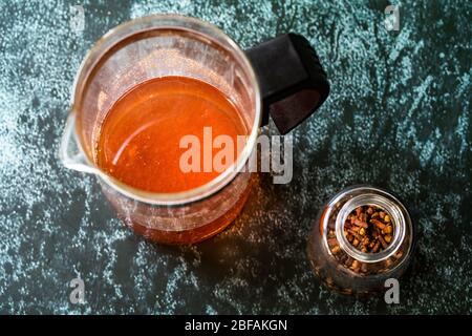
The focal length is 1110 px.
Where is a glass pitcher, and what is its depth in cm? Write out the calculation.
Location: (211, 63)
Edges: (70, 168), (312, 48)
Size in the image = √((312 - 70)² + (168 - 48)²) = 270 px
Physical size ≈ 15.0 cm
Distance from the camera = focal length × physical size / size in the image = 1110 × 15.0 / 270 = 61.7 cm
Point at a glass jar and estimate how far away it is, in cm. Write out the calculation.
Location: (350, 258)
Edges: (326, 285), (394, 196)
Size in the image = √((394 - 326)² + (285 - 196)²) = 112 px
Physical size ≈ 6.6 cm
Distance from the camera = focal length × physical size / size in the image = 1110 × 6.6 / 112 = 65.4 cm
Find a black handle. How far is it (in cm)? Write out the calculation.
Location: (288, 80)
Edges: (280, 36), (296, 125)
Size in the image = √((296 - 280)² + (125 - 36)²) = 90 px
Physical size ≈ 4.9 cm
Distance from the camera = focal length × physical size / size in the image = 1110 × 4.9 / 90 = 60.4 cm
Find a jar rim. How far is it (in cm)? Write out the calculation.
Location: (386, 208)
Edges: (341, 248), (399, 206)
Size in the image = √((399 - 341)² + (248 - 206)²) = 72 px
Physical size ≈ 4.2 cm
Distance from the camera = focal length × physical size / size in the image = 1110 × 4.2 / 72 = 64.8 cm
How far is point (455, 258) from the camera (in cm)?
68.4
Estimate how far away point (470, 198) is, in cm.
68.9
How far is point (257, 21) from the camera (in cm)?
69.9
